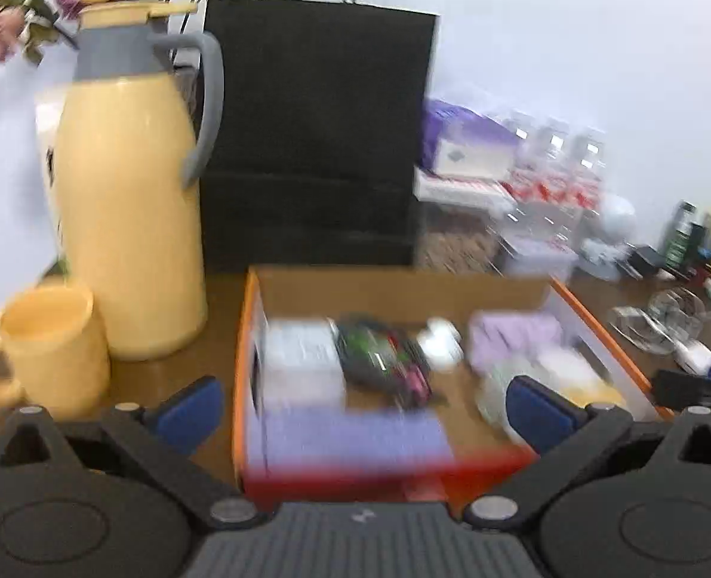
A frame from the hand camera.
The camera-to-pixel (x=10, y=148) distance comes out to 50.8 cm.
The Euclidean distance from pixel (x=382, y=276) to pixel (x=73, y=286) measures 28.9 cm.
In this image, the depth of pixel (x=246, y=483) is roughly 22.5 cm.
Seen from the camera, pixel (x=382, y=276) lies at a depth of 43.1 cm.
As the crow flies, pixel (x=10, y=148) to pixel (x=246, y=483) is 63.5 cm.
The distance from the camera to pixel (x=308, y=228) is 51.2 cm.
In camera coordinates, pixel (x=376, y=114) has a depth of 44.9 cm.
